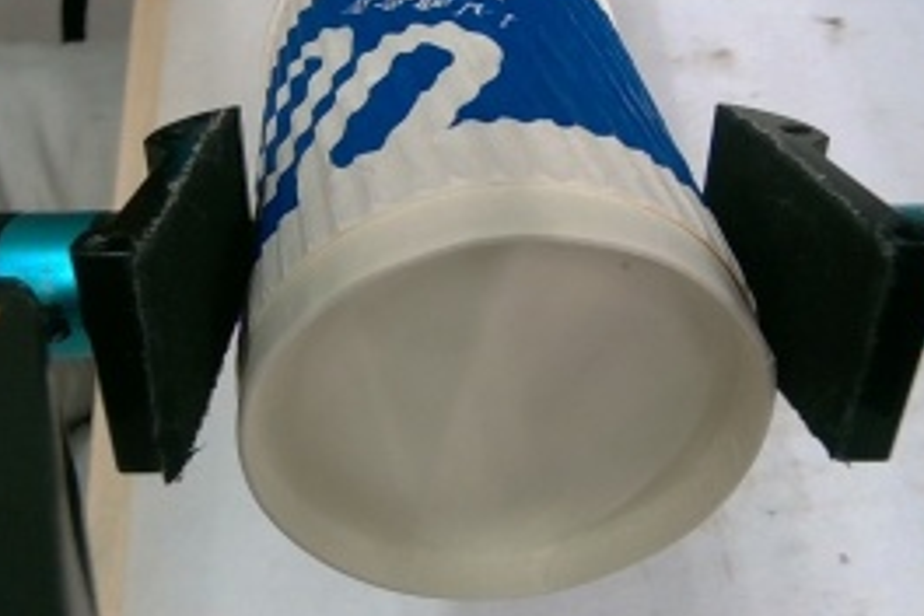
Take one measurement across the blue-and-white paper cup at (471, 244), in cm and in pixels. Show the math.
Actual size ~ 4.8 cm
Opposite edges: (261, 227), (732, 267)
Size in pixels = sqrt((732 - 261)**2 + (267 - 227)**2) = 473 px
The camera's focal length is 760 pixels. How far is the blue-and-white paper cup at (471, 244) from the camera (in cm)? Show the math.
Distance from the camera = focal length * actual size / size in pixels = 760 * 4.8 / 473 = 7.7 cm
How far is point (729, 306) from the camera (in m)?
0.072
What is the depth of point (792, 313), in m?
0.081
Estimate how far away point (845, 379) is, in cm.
7.4
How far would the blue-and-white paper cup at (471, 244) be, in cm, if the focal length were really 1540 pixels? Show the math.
Distance from the camera = focal length * actual size / size in pixels = 1540 * 4.8 / 473 = 15.6 cm
